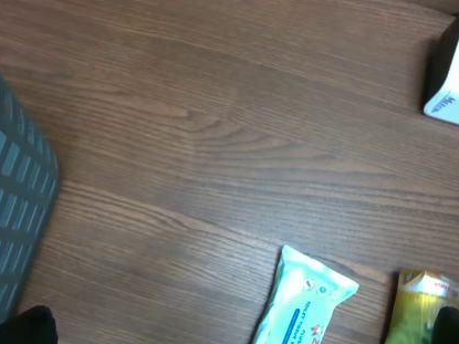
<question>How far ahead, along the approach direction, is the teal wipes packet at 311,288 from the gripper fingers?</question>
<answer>That'd be 0.224 m.</answer>
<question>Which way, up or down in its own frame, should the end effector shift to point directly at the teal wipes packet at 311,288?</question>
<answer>The gripper should go down.</answer>
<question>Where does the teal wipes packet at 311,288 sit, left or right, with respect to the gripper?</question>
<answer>From what I can see, right.</answer>
